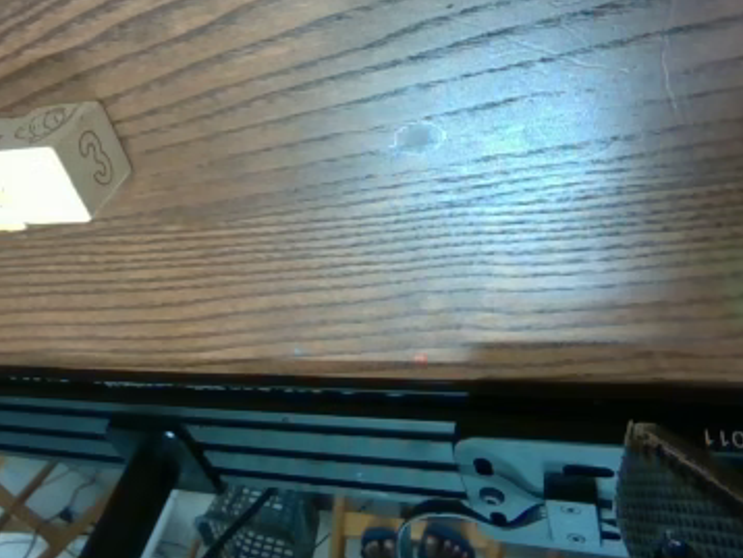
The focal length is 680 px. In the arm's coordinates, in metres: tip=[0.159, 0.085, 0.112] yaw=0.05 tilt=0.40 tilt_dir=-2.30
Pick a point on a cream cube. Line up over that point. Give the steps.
Cream cube: at (57, 160)
Going straight down, the gripper lands at: (419, 63)
Gap right in the picture: about -0.105 m
Gap up in the picture: about -0.037 m
Picture right, in the arm's axes = (cos(yaw), sin(yaw)) = (cos(0.05), sin(0.05)) = (0.999, 0.050)
Picture up, in the arm's axes = (-sin(yaw), cos(yaw)) = (-0.050, 0.999)
Move = gap right * picture right + gap up * picture up = -0.105 * (0.999, 0.050) + (-0.037) * (-0.050, 0.999) = (-0.103, -0.042) m
Target = tip + move = (0.159, 0.085) + (-0.103, -0.042) = (0.056, 0.043) m
Length of the move = sqrt((-0.103)^2 + (-0.042)^2) = 0.111 m
Lined up to begin with (within 0.02 m)? 0.111 >= 0.02, so no
